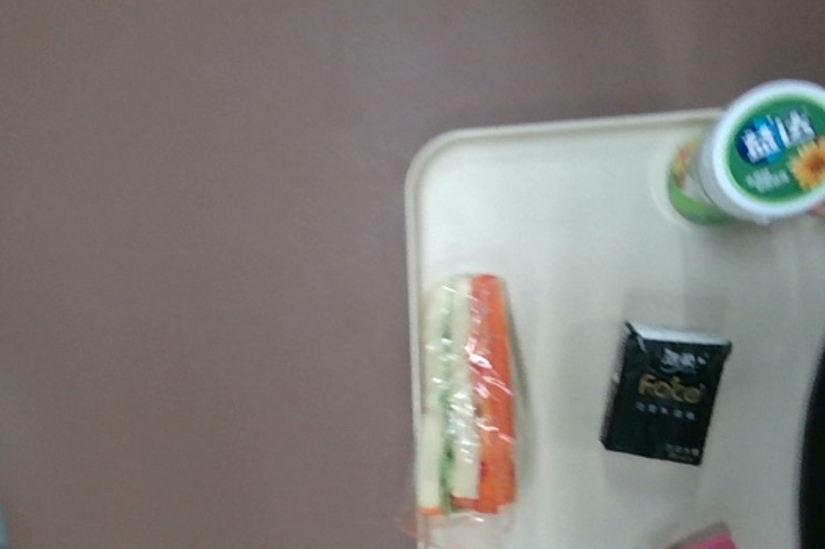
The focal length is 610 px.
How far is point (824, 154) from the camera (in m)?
0.250
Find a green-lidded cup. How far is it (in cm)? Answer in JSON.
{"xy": [759, 149], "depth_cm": 25.4}
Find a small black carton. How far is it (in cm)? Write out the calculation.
Pixel: (667, 392)
Endpoints: (652, 459), (676, 339)
Size in the image = √((676 - 652)² + (459 - 339)²) = 122 px
Physical size ≈ 6.8 cm
Distance from the camera = focal length · physical size / size in the image = 610 · 6.8 / 122 = 34.0 cm
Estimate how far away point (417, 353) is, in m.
0.382
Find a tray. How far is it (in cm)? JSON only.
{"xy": [570, 184], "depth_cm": 34.8}
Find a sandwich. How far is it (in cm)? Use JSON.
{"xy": [468, 405], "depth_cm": 36.6}
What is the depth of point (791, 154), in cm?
25.2
